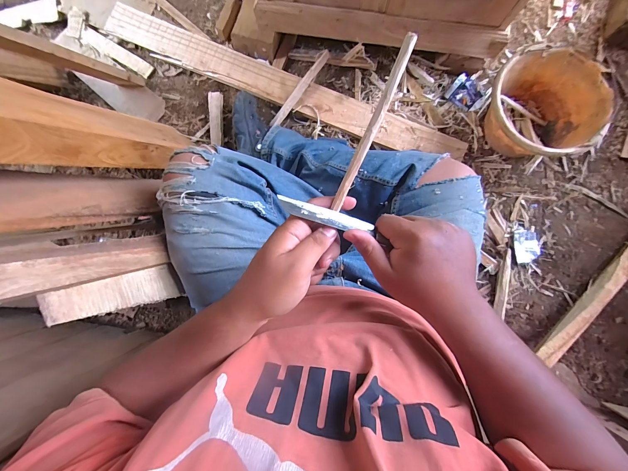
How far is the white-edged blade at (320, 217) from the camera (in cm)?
28.7
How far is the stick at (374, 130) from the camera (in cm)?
26.3
